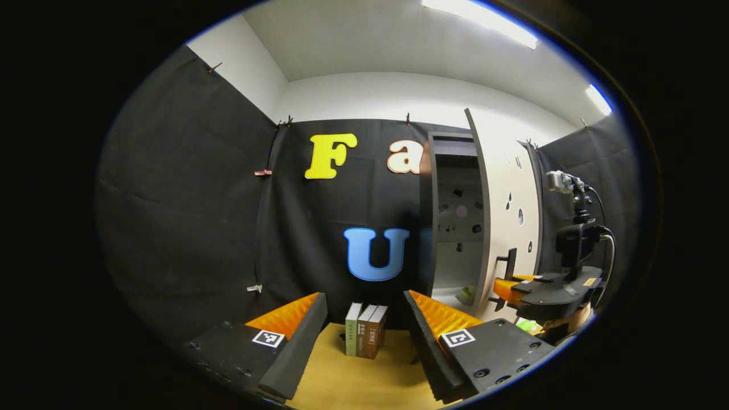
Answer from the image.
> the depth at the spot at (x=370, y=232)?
37.8 in
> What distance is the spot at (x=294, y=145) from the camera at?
41.1 in
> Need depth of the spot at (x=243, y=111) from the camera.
28.4 in
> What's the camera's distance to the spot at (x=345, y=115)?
45.0 in
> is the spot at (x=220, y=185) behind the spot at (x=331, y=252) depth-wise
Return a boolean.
False
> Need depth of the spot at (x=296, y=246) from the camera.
36.4 in
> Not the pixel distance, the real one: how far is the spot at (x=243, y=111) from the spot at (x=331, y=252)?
40.8 in
